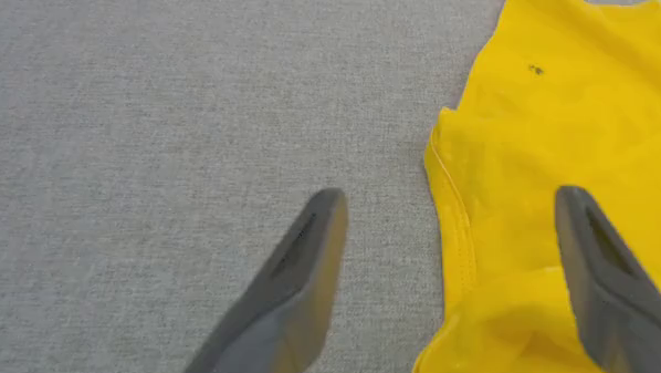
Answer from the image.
* **depth diff point (443,48) - point (418,251):** 3.1 inches
* **point (209,13) distance from lens:** 12.0 inches
* **point (370,301) → point (443,48) length:** 6.0 inches
* **nearer of point (147,155) and point (370,301):** Point (370,301)
